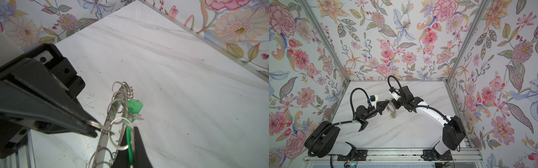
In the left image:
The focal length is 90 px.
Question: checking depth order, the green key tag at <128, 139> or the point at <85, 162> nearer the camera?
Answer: The green key tag at <128, 139>

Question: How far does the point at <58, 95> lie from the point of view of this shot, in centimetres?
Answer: Approximately 7.5 centimetres

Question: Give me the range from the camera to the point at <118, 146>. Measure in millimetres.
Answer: Approximately 69 millimetres

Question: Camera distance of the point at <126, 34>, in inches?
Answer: Approximately 18.0 inches

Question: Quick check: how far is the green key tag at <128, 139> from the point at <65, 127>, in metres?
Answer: Approximately 0.048 metres

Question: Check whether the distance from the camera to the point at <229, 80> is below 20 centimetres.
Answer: No

